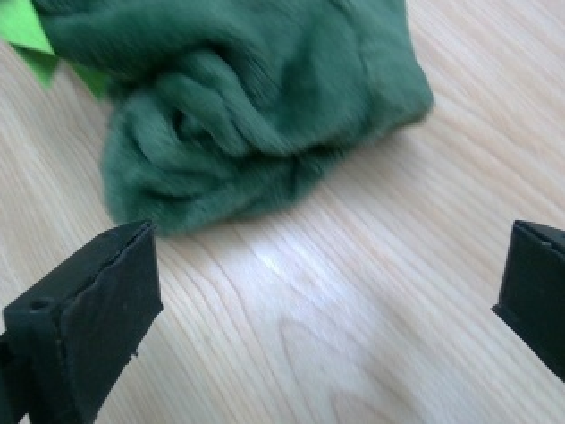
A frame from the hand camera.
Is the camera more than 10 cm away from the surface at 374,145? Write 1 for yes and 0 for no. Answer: 1
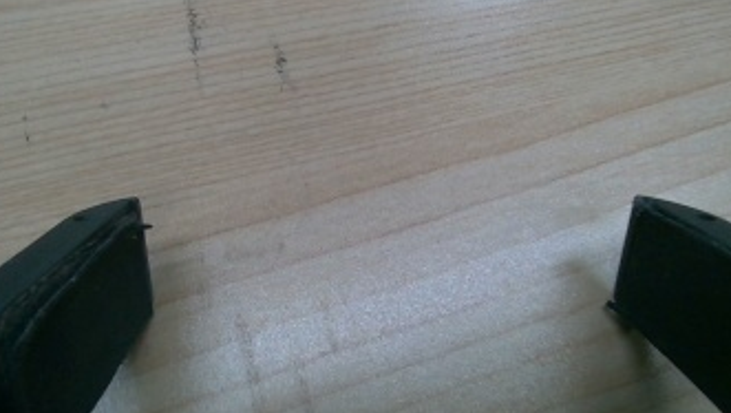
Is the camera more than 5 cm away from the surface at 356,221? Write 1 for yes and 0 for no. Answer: 1
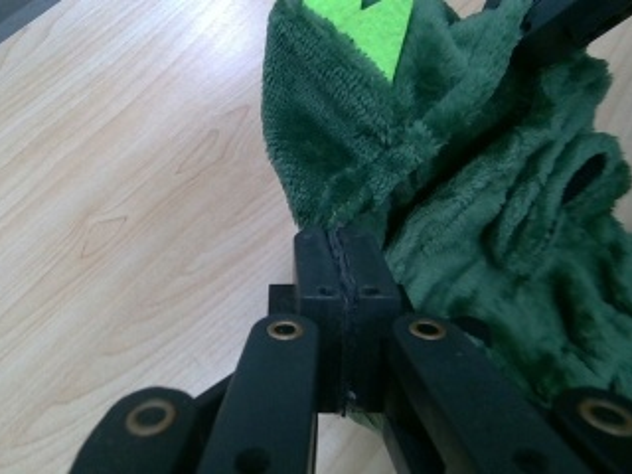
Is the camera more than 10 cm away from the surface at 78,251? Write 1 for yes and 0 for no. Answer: 1
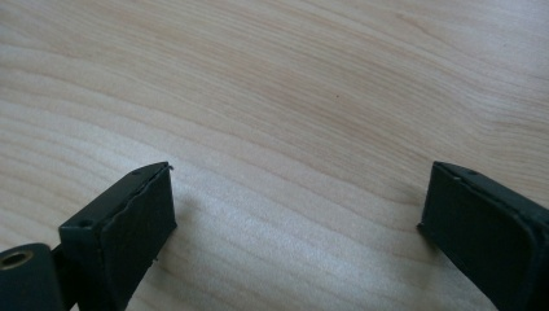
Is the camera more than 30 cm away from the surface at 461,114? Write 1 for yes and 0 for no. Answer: 0
